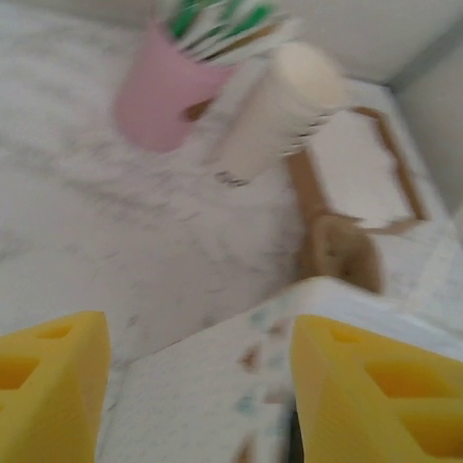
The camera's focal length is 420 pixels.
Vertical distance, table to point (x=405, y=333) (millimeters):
249
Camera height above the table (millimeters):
408
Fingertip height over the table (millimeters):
321
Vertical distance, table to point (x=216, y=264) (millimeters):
0
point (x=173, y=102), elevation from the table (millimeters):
93
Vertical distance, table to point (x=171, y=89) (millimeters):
108
